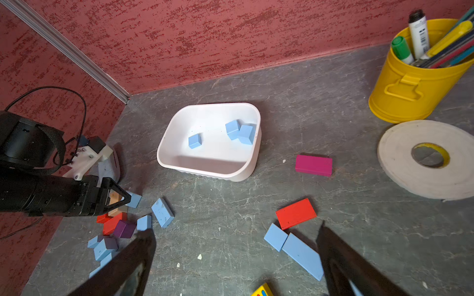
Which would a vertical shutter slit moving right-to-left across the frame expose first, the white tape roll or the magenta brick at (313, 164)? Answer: The white tape roll
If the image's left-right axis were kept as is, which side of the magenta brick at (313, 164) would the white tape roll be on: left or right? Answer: Right
